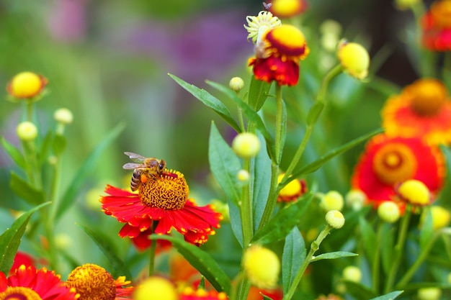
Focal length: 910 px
Find the distance between the green stem @ [398, 250] and the flower bud @ [261, 266].
=> approx. 12.3 centimeters
What is the longest dimension of the orange daisy-like flower @ [161, 211]?
=> approx. 4.2 centimeters
What is the maximum extent of the yellow pollen disc @ [165, 191]?
=> approx. 1.7 centimeters
